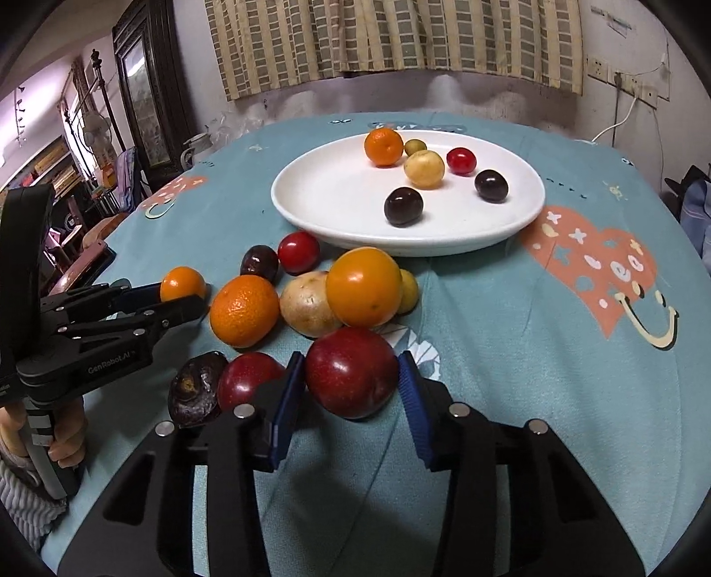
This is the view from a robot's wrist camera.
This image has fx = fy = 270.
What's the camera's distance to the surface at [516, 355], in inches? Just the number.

4.9

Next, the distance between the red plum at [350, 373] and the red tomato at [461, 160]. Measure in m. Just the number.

0.250

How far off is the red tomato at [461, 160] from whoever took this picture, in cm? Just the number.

24.7

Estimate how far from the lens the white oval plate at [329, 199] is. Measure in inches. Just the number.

10.1

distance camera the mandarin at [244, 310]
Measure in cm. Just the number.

13.9

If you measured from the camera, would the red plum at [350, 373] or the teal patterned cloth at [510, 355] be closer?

red plum

